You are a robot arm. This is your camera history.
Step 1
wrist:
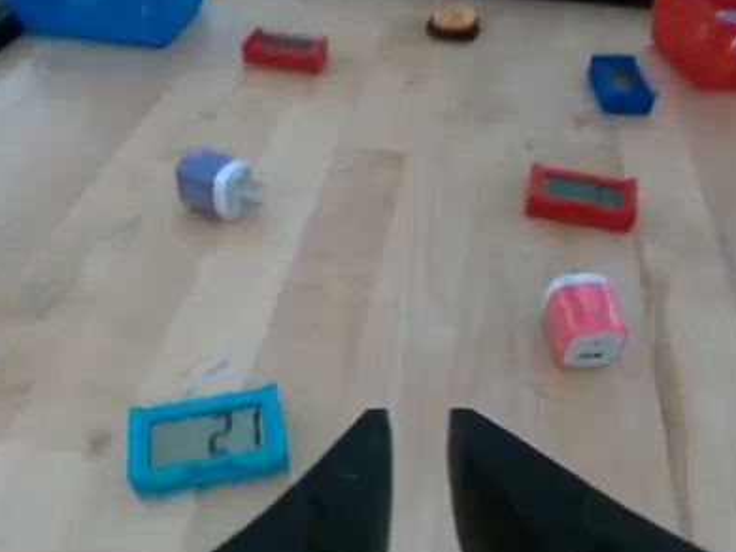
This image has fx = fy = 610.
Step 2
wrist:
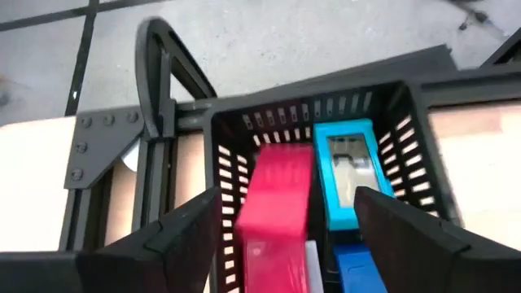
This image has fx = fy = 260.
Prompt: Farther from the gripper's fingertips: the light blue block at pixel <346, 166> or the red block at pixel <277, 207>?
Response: the light blue block

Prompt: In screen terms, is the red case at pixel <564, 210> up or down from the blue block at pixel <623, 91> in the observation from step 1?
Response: down

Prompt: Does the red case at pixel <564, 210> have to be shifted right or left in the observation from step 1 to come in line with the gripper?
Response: left

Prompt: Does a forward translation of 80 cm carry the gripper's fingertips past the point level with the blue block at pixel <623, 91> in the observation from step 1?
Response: yes

